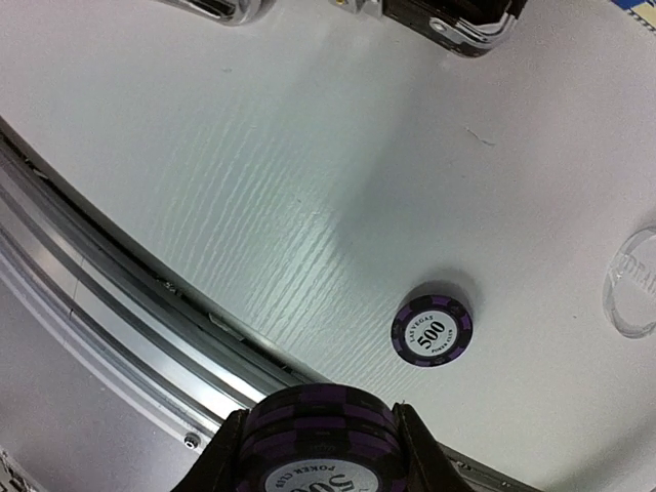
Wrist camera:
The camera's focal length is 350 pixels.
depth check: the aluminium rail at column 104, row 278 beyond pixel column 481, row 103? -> Yes.
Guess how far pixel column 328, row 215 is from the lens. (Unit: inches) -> 6.5in.
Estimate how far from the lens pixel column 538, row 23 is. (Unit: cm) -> 12.0cm.
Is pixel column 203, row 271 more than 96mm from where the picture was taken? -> Yes.
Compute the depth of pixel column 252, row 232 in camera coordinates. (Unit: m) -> 0.174m.
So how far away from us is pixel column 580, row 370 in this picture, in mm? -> 162mm.
